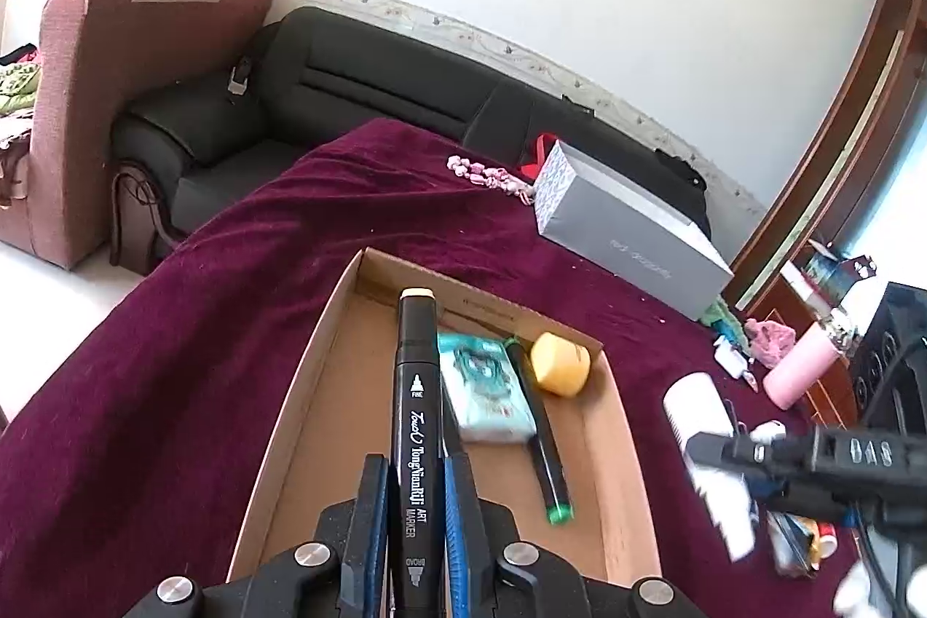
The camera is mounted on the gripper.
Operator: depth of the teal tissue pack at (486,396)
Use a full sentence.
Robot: Seen from the camera, the teal tissue pack at (486,396) lies at a depth of 25.6 cm.
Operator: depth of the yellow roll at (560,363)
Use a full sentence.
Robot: Seen from the camera, the yellow roll at (560,363) lies at a depth of 29.1 cm.
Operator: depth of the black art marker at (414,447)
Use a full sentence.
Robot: Seen from the camera, the black art marker at (414,447) lies at a depth of 11.9 cm.
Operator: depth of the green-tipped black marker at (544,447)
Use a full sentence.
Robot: Seen from the camera, the green-tipped black marker at (544,447) lies at a depth of 25.5 cm.
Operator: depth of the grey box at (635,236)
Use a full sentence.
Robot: Seen from the camera, the grey box at (635,236) lies at a depth of 49.8 cm.
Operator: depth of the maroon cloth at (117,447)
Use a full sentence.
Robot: Seen from the camera, the maroon cloth at (117,447) lies at a depth of 16.4 cm.
